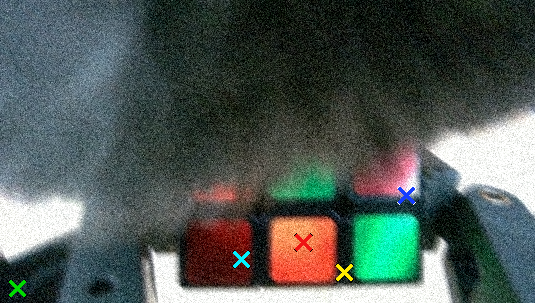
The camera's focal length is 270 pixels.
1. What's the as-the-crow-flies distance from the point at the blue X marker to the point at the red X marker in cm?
2.9 centimetres.
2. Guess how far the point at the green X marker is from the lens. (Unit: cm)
5.8 centimetres.
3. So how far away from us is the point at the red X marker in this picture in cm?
6.9 centimetres.
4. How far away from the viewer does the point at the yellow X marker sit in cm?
6.9 centimetres.
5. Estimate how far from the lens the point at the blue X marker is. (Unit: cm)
7.0 centimetres.
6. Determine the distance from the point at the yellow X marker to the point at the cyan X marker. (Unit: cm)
2.6 centimetres.
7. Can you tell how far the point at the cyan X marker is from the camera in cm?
7.0 centimetres.
